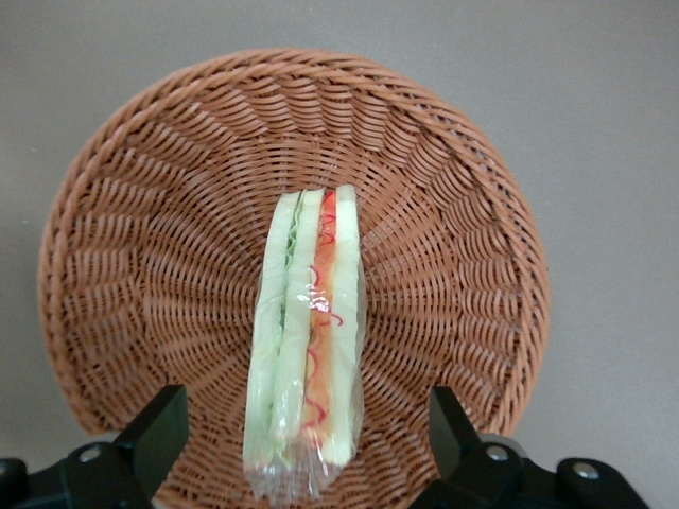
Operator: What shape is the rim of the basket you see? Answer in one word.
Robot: Round
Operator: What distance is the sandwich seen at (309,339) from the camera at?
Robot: 7.5 inches.
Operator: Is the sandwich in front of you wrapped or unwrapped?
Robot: Wrapped in clear plastic
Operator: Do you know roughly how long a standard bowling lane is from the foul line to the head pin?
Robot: It is about 18.3 metres, or 60 feet, from the foul line to the head pin.
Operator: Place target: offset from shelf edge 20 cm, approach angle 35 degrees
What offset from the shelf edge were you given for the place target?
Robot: The offset from the shelf edge is 20 cm.
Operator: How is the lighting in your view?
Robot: The lighting is soft and fairly even, with a slightly dim look toward the corners.
